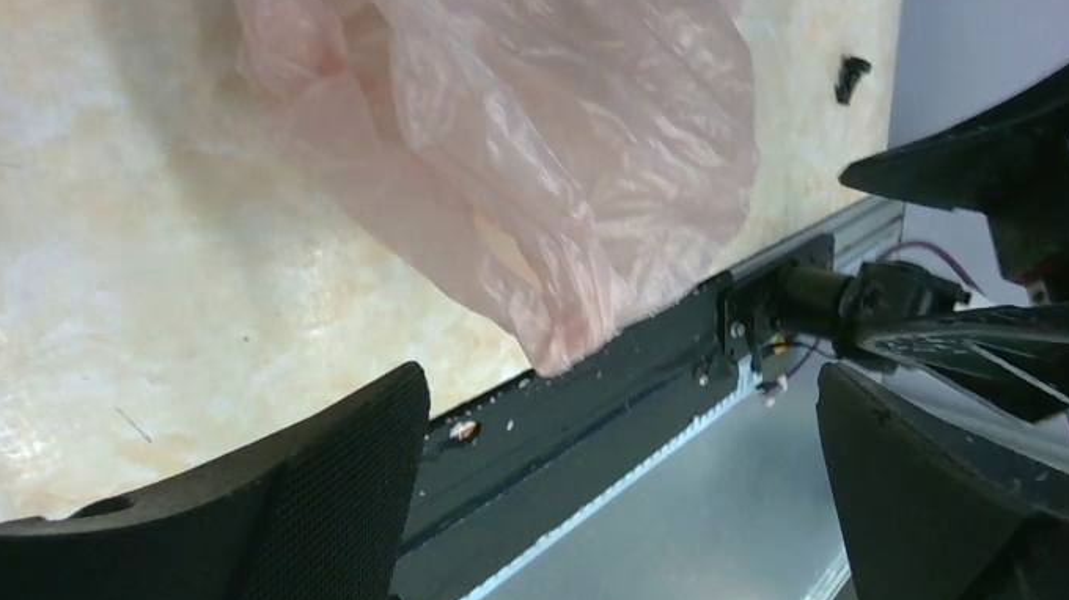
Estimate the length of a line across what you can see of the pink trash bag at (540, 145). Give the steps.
True size ≈ 18.4 cm
Opposite edges: (290, 145), (753, 145)
Apparent size = 753 - 290 = 463 px
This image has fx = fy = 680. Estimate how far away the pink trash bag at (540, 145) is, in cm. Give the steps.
Distance = focal length * true size / apparent size = 680 * 18.4 / 463 = 27.0 cm
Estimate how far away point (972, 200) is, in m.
0.312
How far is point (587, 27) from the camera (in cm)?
25.3
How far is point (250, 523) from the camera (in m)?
0.078
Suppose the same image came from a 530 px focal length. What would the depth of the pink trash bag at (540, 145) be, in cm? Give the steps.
Distance = focal length * true size / apparent size = 530 * 18.4 / 463 = 21.1 cm
